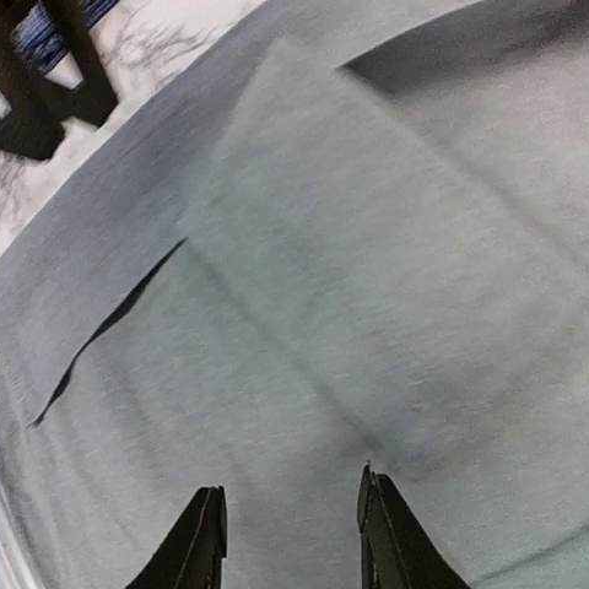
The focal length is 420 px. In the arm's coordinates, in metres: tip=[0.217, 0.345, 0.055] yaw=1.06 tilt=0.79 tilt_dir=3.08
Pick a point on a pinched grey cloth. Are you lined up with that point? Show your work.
Pinched grey cloth: at (381, 238)
Going straight down, the gripper lands at: (329, 476)
Gap right in the picture ≈ 0.021 m
Gap up in the picture ≈ 0.077 m
Picture right, in the arm's axes = (cos(yaw), sin(yaw)) = (cos(1.06), sin(1.06)) = (0.489, 0.872)
Picture up, in the arm's axes = (-sin(yaw), cos(yaw)) = (-0.872, 0.489)
Move = gap right × picture right + gap up × picture up = 0.021 × (0.489, 0.872) + 0.077 × (-0.872, 0.489) = (-0.057, 0.056) m
Goal = tip + move = (0.217, 0.345) + (-0.057, 0.056) = (0.160, 0.401) m
Length of the move = √((-0.057)² + 0.056²) = 0.080 m
Lined up (within 0.02 m)? 0.080 ≥ 0.02, so no
